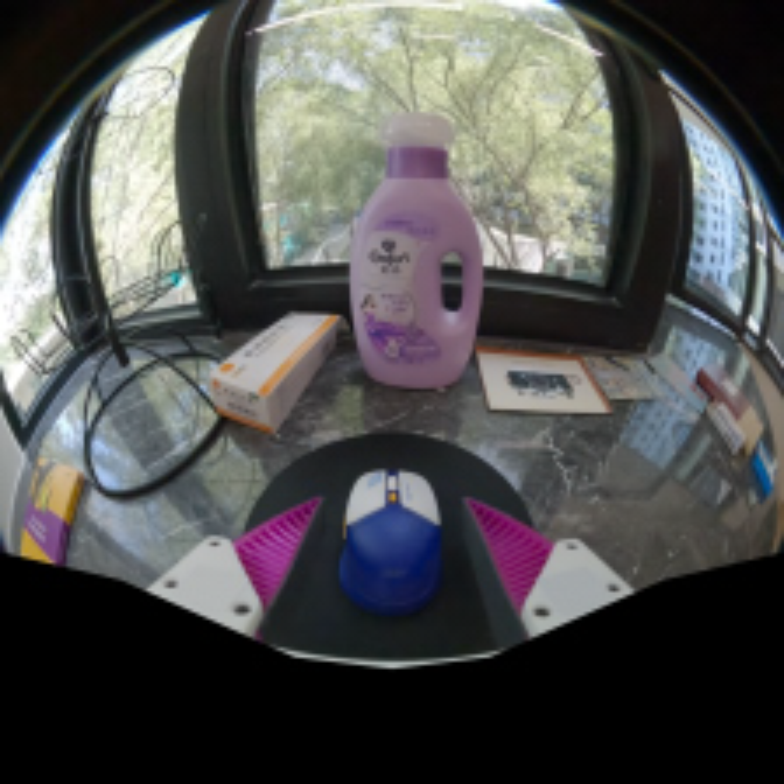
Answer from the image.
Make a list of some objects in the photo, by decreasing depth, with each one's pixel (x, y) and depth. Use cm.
- white picture card: [512, 379], 33.8 cm
- purple detergent bottle: [404, 334], 28.8 cm
- white and orange box: [264, 379], 26.1 cm
- black mouse pad: [309, 614], 15.2 cm
- blue and white computer mouse: [390, 561], 14.6 cm

